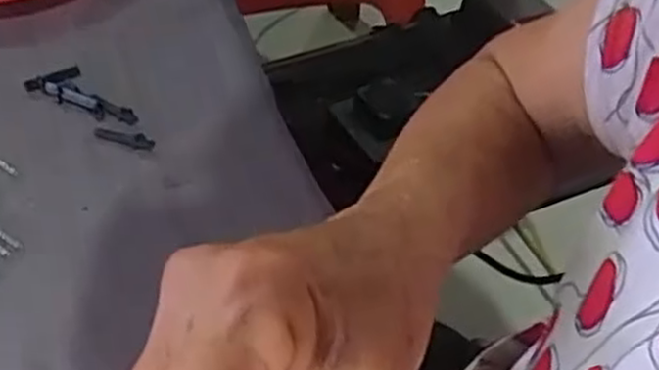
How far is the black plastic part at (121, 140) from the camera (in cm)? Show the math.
Endpoints: (94, 134), (155, 143)
Real size ≈ 3.5 cm
Size in pixels = √((155 - 94)² + (143 - 134)²) = 62 px
Focal length ≈ 730 px
Depth = focal length × real size / size in pixels = 730 × 3.5 / 62 = 41.2 cm
